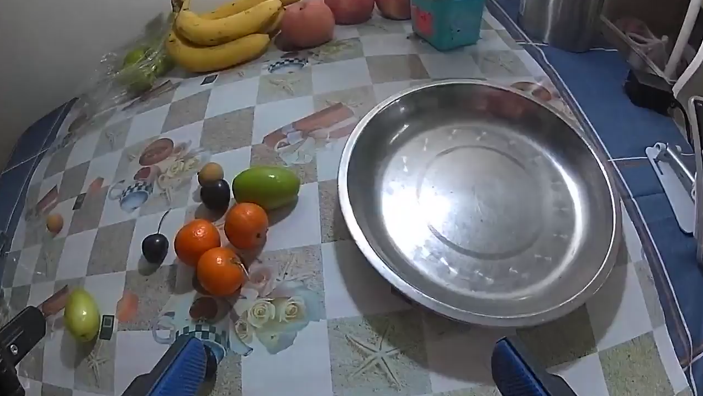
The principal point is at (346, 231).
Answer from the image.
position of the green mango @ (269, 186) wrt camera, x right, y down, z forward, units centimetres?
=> (-6.2, -4.4, 27.0)
